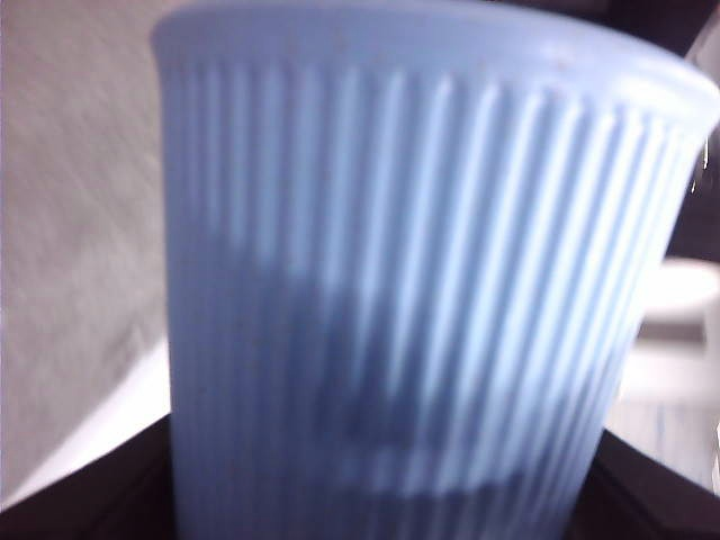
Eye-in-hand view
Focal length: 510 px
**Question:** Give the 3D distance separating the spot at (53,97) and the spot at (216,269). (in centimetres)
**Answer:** 17.8 cm

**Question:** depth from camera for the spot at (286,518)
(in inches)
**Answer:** 2.6 in

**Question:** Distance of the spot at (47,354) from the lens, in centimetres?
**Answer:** 19.0 cm

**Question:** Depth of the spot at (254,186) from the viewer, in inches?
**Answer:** 2.2 in

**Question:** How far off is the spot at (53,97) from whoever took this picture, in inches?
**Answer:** 7.6 in

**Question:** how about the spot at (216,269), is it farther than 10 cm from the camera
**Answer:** no

